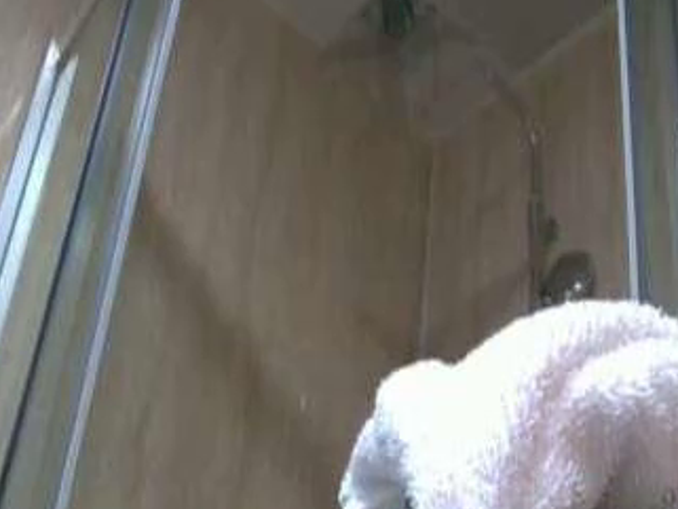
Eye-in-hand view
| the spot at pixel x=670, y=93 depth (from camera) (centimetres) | 72 |
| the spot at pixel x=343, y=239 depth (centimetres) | 148 |
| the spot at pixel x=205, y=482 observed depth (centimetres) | 117 |
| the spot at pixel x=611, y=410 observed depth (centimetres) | 15 |
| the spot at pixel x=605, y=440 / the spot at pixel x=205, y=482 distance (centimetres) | 109 |
